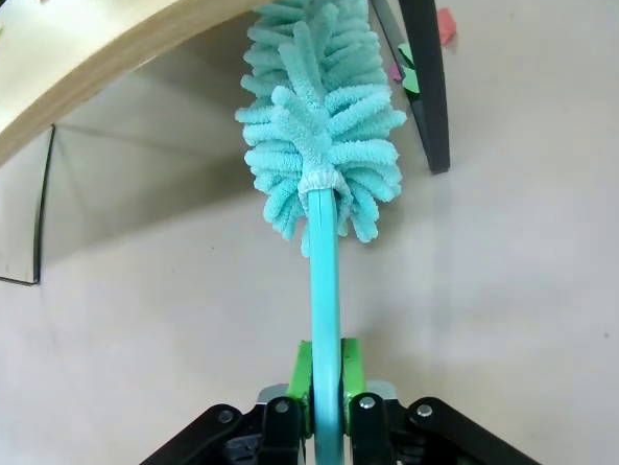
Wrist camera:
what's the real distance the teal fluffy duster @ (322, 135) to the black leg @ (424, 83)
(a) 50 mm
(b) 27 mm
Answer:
(a) 50 mm
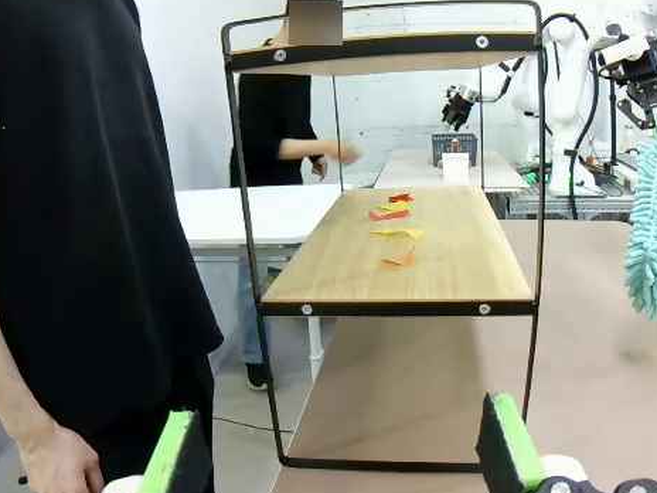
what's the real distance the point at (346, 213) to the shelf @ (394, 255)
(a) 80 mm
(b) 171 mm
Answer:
(b) 171 mm
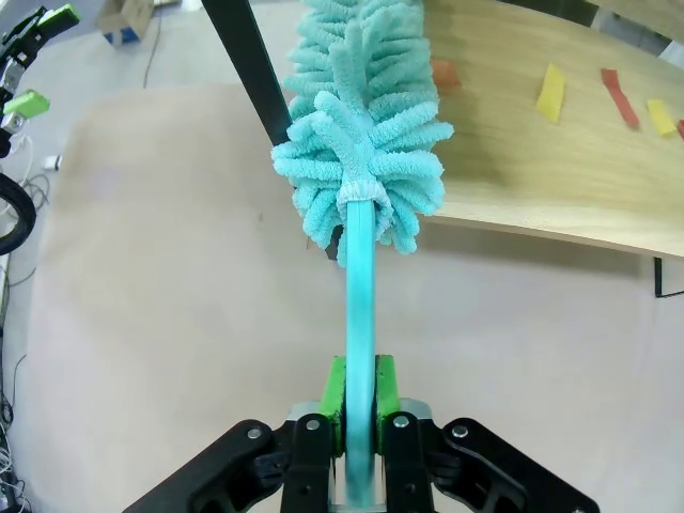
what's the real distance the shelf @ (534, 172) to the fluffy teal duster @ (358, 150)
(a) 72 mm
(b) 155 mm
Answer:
(b) 155 mm
